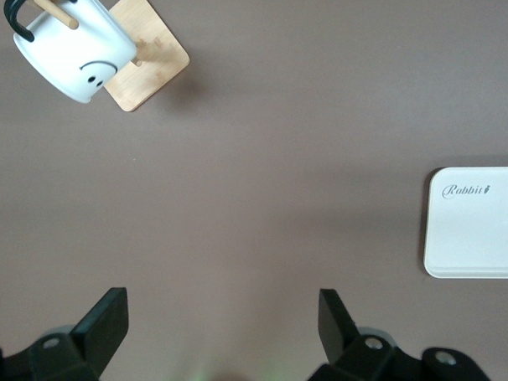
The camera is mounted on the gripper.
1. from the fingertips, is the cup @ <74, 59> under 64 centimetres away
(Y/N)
Y
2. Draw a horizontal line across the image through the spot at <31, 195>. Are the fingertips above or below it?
below
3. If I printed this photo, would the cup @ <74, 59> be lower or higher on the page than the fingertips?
higher
